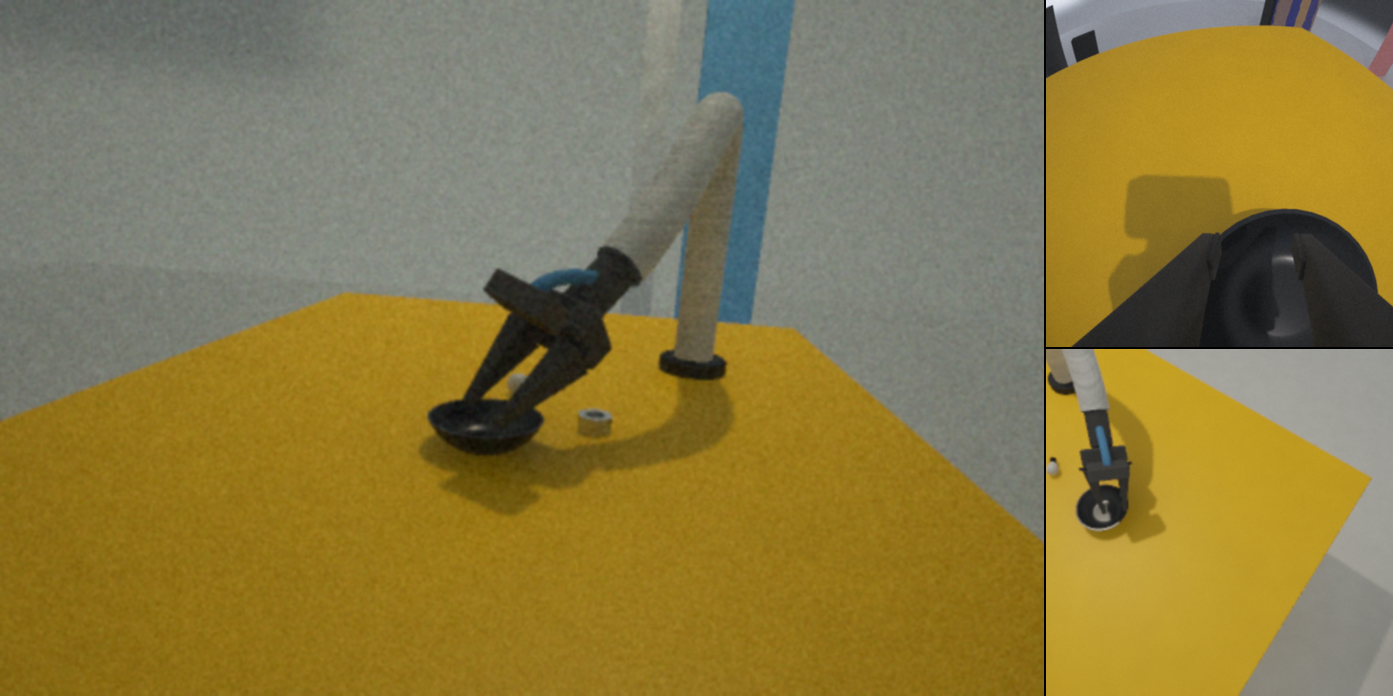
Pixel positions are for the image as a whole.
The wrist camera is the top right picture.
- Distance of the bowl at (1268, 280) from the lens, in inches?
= 4.3
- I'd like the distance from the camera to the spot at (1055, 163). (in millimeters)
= 155
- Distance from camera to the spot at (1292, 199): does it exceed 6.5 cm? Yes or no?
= Yes
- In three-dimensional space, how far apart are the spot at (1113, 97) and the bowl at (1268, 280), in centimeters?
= 23.8
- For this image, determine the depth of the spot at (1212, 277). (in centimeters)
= 7.0
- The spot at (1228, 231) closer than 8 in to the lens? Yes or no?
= Yes
